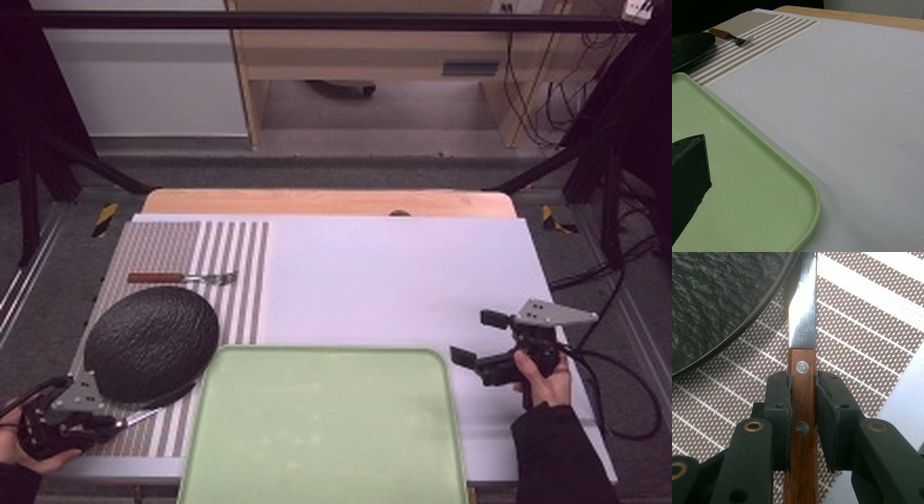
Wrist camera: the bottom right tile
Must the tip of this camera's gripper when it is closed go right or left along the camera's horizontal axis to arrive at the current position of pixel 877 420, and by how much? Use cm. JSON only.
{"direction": "right", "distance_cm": 2.5}

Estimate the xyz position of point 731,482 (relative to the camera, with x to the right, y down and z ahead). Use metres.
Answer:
(-0.015, 0.023, 0.049)

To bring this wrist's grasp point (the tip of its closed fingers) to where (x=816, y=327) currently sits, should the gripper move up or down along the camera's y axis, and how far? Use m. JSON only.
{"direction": "up", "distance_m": 0.032}

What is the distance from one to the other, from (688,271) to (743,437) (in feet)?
0.298

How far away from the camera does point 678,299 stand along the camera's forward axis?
104 mm

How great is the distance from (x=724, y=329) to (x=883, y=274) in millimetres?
85

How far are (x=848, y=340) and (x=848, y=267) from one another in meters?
0.039

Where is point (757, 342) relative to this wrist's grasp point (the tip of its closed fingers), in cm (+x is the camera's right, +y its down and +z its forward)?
(-2.1, -2.6, 0.3)

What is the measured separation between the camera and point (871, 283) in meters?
0.120

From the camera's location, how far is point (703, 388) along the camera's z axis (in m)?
0.114

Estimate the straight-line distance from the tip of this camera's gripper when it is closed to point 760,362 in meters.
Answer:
0.025

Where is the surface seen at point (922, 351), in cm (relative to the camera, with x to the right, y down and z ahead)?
(6.1, -1.3, 11.7)

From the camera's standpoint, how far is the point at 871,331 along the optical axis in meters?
0.118

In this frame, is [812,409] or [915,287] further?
[915,287]

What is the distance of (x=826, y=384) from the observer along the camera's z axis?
88 millimetres

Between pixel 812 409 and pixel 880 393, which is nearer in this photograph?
pixel 812 409

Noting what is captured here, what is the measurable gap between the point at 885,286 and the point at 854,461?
90 millimetres

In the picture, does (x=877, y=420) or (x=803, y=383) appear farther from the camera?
(x=803, y=383)

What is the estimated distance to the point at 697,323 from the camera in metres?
0.098

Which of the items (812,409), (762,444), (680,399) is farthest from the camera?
(680,399)

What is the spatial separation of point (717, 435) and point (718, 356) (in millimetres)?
40

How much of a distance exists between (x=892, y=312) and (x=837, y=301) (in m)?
0.028

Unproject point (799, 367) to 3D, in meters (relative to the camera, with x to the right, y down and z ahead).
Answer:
(0.000, -0.005, 0.097)

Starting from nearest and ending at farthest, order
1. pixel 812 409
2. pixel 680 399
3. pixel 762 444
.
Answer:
pixel 762 444, pixel 812 409, pixel 680 399

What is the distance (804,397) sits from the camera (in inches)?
3.69

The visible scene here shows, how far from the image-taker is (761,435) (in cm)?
6.5

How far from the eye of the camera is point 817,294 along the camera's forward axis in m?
0.115
